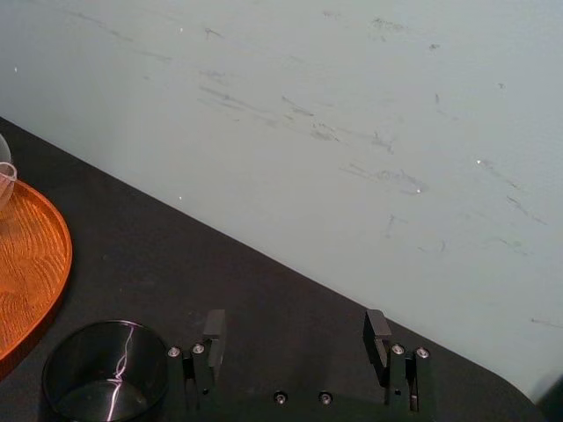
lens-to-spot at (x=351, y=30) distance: 335 millimeters
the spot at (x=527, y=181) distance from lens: 332 millimeters
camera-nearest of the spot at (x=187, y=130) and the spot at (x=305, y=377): the spot at (x=305, y=377)
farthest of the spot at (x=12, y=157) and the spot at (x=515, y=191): the spot at (x=12, y=157)
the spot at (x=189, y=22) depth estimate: 379 millimeters
